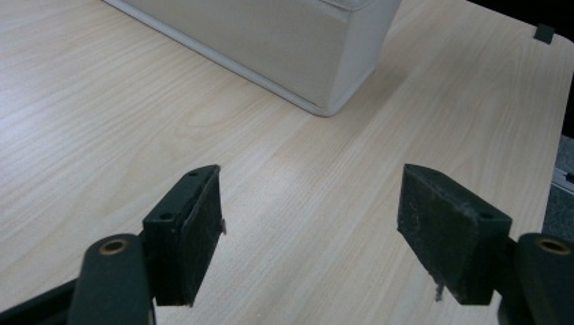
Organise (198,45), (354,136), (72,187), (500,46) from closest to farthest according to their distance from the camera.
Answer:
1. (72,187)
2. (354,136)
3. (198,45)
4. (500,46)

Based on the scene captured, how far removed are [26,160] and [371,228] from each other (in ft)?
0.802

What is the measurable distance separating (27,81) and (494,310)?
38.6 centimetres

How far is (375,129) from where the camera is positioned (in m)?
0.254

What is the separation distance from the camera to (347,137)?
0.245 m

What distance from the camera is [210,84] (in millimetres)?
266

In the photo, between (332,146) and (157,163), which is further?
(332,146)

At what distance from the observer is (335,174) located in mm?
223

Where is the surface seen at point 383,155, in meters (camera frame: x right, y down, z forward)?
(0.079, -0.006, 0.239)

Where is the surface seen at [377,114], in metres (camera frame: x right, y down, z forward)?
(0.081, -0.043, 0.264)

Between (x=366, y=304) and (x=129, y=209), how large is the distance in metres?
0.160

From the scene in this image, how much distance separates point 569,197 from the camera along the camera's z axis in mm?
935

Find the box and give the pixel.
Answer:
(325, 61)

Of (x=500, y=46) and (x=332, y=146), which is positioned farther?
(x=500, y=46)

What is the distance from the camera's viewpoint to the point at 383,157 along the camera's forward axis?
0.777 ft

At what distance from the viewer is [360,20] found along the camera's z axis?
194mm

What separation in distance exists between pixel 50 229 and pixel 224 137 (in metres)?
0.125

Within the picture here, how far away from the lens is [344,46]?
0.654 feet
